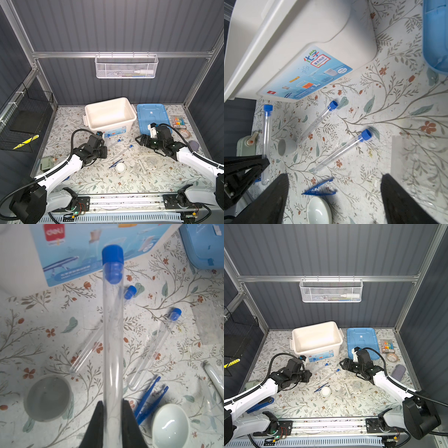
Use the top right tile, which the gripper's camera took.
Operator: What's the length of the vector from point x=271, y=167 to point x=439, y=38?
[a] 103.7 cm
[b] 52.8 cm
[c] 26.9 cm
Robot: [b]
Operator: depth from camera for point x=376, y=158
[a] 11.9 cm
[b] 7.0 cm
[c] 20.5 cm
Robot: [c]
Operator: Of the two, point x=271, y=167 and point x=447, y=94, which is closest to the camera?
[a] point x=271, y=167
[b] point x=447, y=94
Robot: [b]
